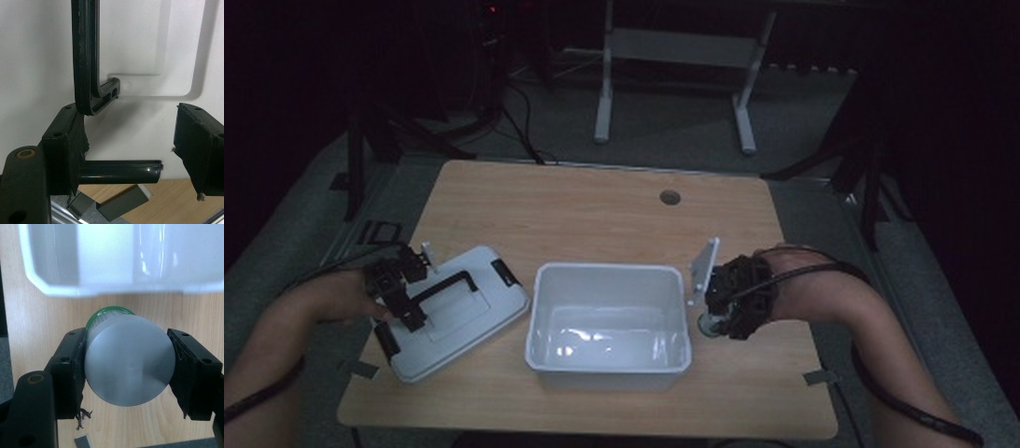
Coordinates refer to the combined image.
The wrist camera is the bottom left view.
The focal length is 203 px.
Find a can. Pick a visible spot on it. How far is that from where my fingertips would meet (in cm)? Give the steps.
Where the fingertips would meet: at (122, 351), depth ≈ 11.2 cm
Can: at (125, 364), depth ≈ 8.7 cm
Forward = object depth - fingertip depth = 8.7 - 11.2 = -2.5 cm
Right of the fingertips ≈ 0.0 cm
Down from the fingertips ≈ 0.4 cm
Total distance = √(forward² + right² + down²) = √((-2.5)² + 0.0² + 0.4²) = 2.5 cm
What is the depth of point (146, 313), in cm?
29.8
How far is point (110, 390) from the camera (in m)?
0.090
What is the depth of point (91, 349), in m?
0.086
